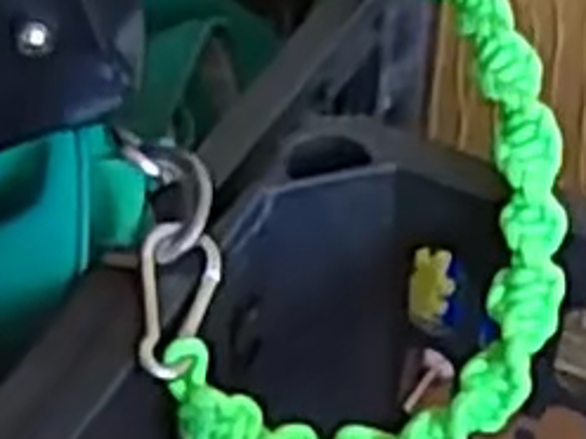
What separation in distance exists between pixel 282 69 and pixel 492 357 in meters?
0.141

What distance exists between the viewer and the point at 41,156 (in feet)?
1.414

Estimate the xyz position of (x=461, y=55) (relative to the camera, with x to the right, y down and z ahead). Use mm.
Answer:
(74, -72, 661)

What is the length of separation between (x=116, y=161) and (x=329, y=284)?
8.5cm

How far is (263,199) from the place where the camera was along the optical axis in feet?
1.444

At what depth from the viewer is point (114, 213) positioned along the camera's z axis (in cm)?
42.5

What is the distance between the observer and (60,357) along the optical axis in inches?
15.91

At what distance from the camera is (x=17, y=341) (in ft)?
1.379

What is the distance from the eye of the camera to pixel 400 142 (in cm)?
44.9

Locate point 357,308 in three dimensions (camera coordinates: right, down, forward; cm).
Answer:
(2.1, 2.9, 48.3)

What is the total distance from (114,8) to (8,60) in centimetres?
3.2

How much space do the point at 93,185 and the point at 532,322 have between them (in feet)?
0.425

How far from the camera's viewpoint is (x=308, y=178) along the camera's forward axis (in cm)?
44.1

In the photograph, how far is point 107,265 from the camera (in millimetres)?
425

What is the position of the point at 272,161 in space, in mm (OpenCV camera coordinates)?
(-6, -17, 447)

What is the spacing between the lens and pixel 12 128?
430 millimetres
